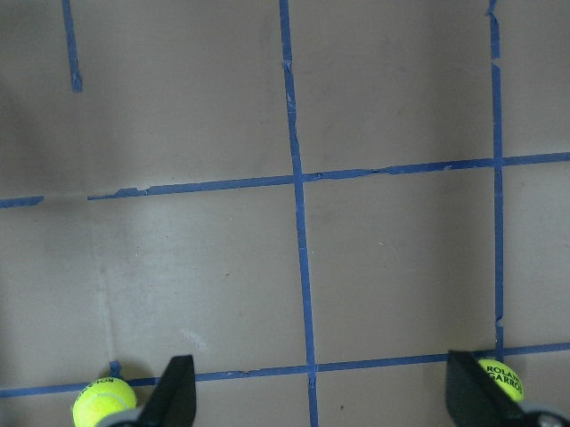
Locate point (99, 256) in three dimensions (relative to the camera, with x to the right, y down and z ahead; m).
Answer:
(-0.230, 0.055, 0.494)

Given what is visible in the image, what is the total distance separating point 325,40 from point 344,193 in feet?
0.577

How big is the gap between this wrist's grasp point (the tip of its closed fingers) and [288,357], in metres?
0.376

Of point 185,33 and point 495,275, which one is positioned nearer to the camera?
point 185,33

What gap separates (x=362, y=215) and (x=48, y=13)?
16.74 inches

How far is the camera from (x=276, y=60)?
1.534 feet

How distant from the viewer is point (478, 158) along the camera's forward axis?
1.594 ft

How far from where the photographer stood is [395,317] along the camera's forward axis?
510mm

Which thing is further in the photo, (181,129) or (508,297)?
(508,297)

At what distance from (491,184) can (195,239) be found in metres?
0.359

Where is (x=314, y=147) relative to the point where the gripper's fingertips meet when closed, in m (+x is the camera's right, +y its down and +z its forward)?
(0.018, -0.134, 0.322)

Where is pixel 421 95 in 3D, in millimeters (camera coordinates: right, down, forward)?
(152, -133, 475)

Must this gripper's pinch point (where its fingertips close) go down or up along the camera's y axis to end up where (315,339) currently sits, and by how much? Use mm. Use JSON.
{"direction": "down", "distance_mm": 100}

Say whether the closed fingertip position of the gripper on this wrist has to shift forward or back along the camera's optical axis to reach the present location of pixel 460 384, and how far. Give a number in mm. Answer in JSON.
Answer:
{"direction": "back", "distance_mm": 26}

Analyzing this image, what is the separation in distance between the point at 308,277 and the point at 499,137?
280 millimetres

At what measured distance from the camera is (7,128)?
1.553 feet

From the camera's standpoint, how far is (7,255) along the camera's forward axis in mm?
492

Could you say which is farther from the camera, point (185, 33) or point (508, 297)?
point (508, 297)

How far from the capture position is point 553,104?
479mm

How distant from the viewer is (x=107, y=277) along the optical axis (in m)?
0.498

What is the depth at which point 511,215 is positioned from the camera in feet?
1.625

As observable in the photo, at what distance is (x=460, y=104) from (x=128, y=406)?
1.709 ft

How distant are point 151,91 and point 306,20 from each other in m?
0.193

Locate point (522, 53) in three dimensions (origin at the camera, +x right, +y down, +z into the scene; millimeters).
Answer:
(267, -181, 471)

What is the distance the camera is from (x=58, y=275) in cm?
49.7
